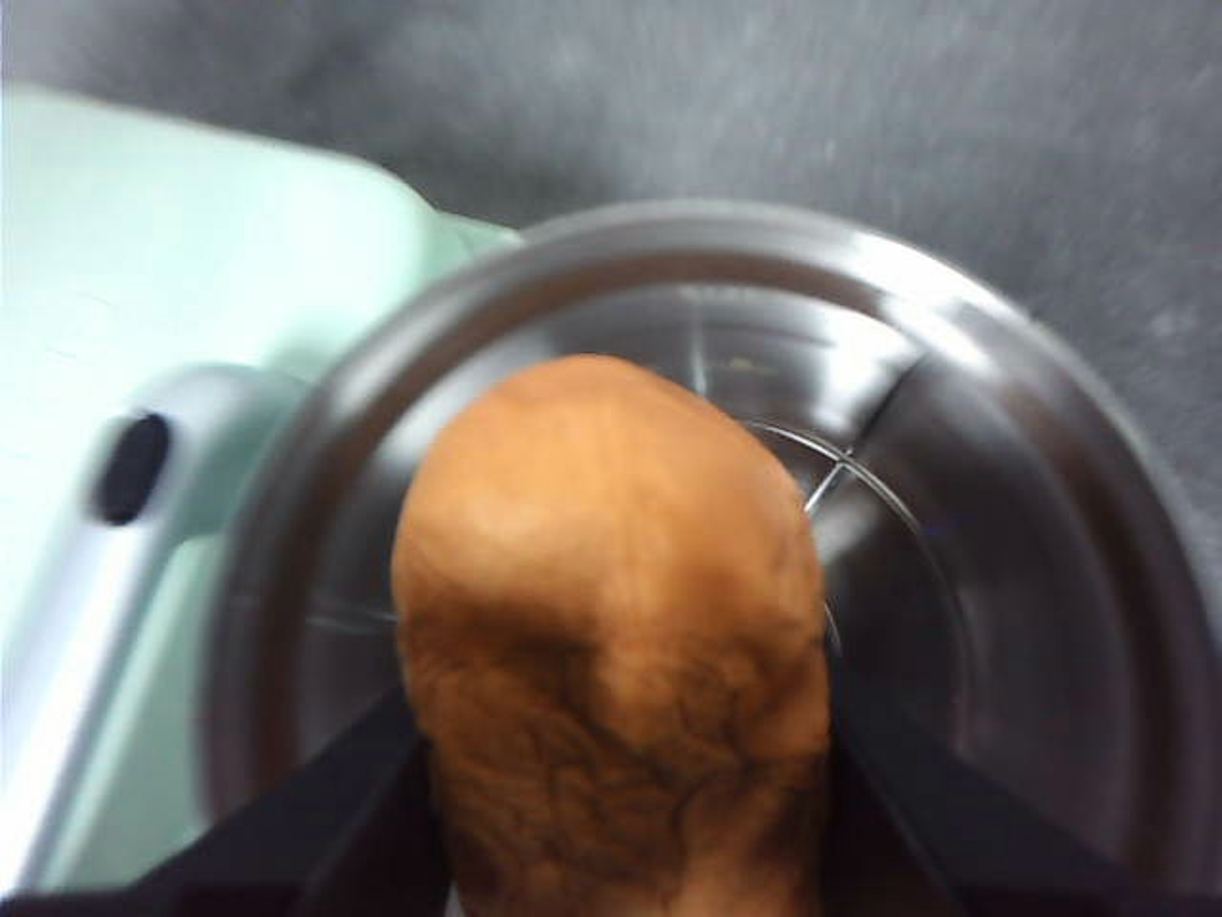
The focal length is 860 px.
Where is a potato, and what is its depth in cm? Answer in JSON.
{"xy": [621, 640], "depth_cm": 7.8}
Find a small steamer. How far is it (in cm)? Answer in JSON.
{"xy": [993, 575], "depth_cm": 14.1}
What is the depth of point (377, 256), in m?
0.207
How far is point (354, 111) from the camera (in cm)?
32.0
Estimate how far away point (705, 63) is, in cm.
29.9
